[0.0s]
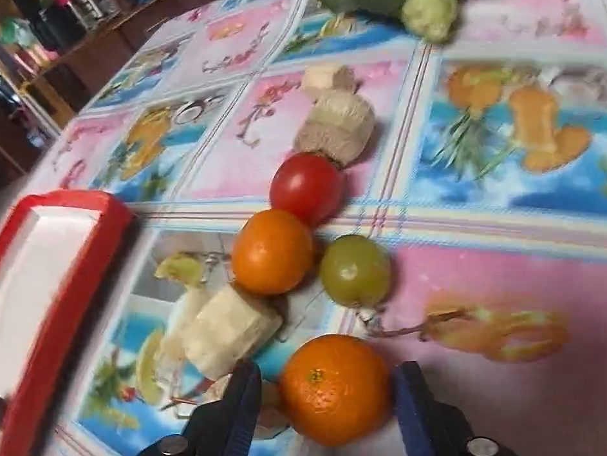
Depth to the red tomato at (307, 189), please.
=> 161 millimetres
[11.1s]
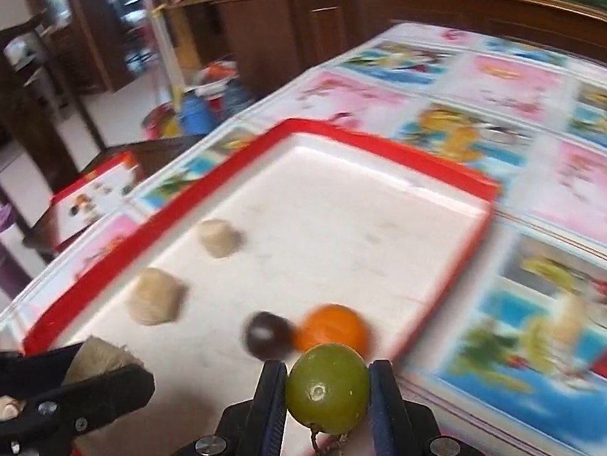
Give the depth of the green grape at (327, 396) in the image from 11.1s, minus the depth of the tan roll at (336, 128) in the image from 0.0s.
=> -63 millimetres
